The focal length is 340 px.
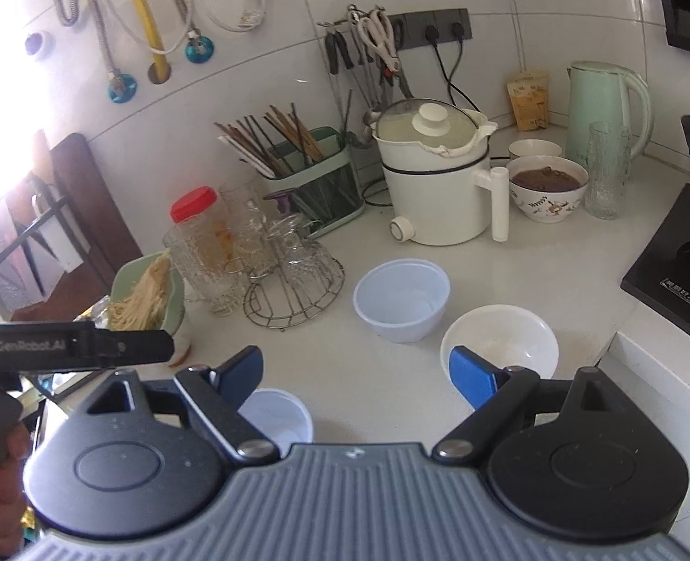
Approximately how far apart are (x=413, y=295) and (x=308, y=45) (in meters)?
0.517

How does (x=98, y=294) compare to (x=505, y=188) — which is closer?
(x=505, y=188)

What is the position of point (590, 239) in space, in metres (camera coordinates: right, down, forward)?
(0.389, -0.062, 0.431)

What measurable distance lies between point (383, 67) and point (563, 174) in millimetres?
381

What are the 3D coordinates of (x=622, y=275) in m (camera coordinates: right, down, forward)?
(0.391, -0.002, 0.359)

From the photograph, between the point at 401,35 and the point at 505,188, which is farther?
the point at 401,35

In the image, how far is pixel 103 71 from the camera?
1.313 ft

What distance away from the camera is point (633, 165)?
551 mm

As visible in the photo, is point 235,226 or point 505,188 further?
point 235,226

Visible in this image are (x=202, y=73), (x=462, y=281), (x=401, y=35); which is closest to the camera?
(x=462, y=281)

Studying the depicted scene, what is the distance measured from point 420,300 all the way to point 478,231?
162mm

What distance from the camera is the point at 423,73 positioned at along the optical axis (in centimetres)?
66.8

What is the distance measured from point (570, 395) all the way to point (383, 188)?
0.692 m

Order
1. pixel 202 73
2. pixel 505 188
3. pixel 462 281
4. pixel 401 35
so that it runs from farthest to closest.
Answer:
pixel 401 35
pixel 202 73
pixel 462 281
pixel 505 188

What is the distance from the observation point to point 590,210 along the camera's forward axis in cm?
46.9

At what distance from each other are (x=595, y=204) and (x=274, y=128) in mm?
593

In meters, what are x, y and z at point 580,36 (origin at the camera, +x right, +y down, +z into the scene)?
(0.610, -0.630, 0.542)

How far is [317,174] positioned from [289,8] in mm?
351

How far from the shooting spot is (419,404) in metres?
0.335

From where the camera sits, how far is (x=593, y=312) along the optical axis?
34.0cm

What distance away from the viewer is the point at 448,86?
711mm

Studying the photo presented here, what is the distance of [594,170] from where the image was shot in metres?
0.432

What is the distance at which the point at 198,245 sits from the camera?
518mm
